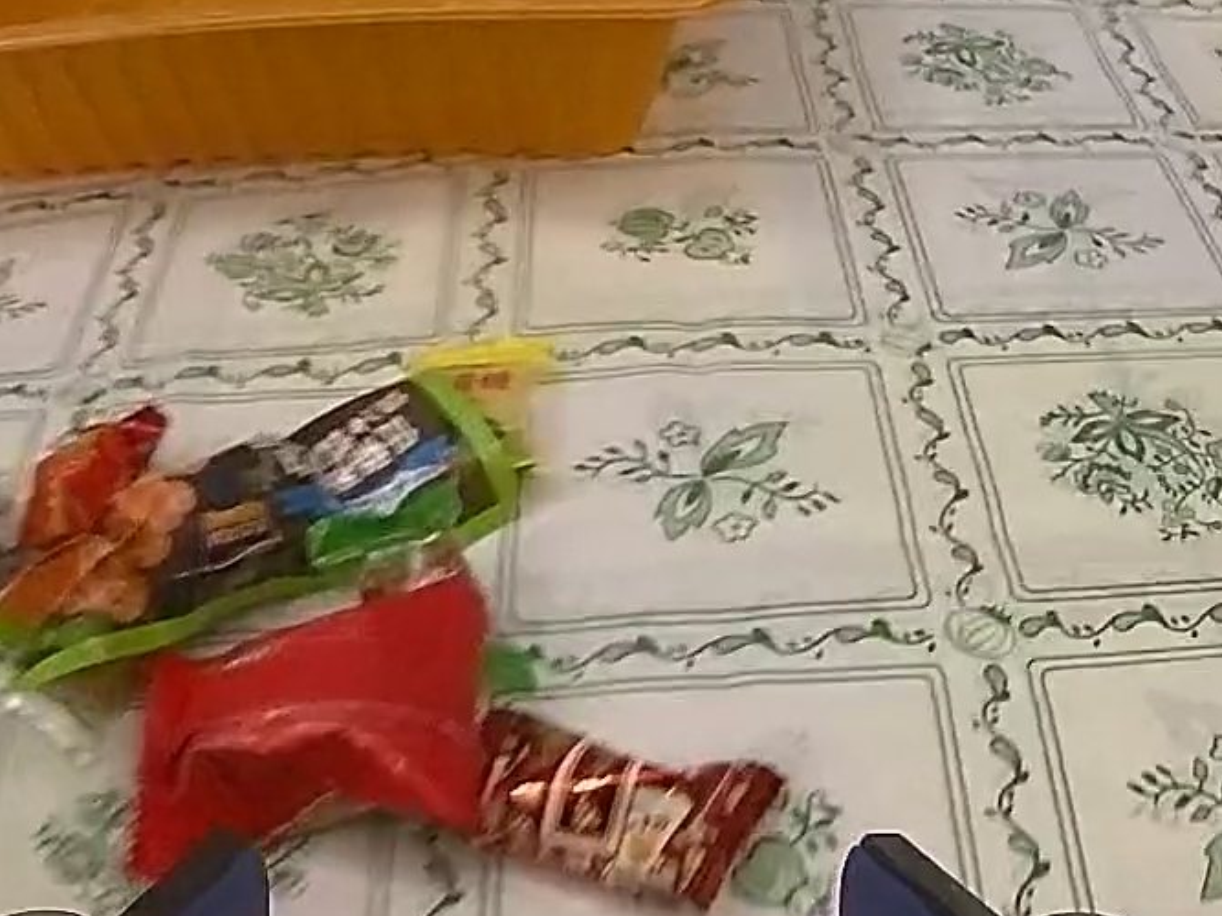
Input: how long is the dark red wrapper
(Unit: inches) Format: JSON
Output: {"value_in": 1.8}
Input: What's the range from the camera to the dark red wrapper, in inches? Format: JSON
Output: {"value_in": 8.6}
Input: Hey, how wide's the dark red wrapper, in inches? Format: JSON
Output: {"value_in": 0.9}
